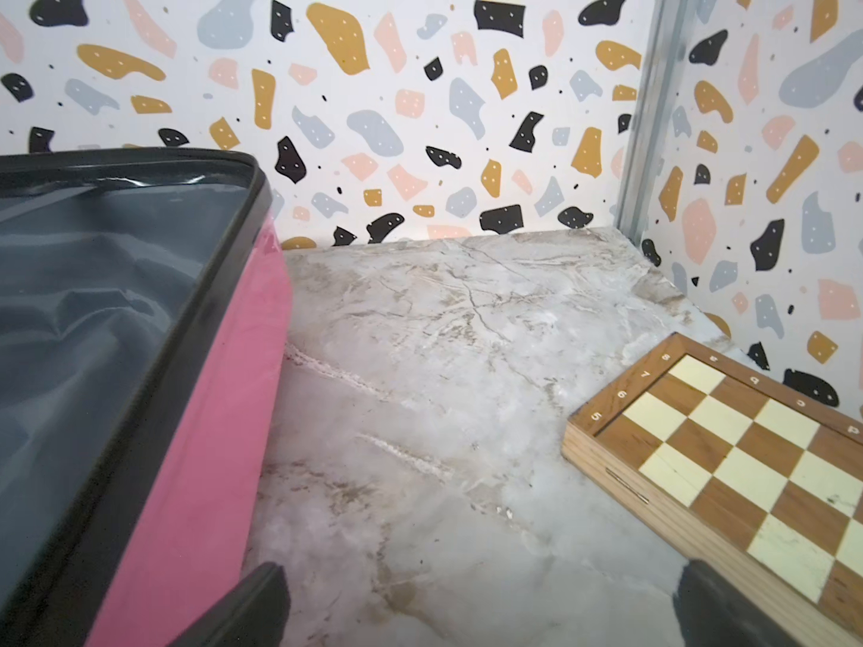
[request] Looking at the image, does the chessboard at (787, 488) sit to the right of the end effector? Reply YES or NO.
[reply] YES
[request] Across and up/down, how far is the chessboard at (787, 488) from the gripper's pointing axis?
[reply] right 14.3 cm, down 5.0 cm
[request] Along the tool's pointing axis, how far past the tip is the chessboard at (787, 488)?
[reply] around 8.2 cm
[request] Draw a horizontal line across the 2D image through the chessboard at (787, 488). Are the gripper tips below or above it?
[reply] below
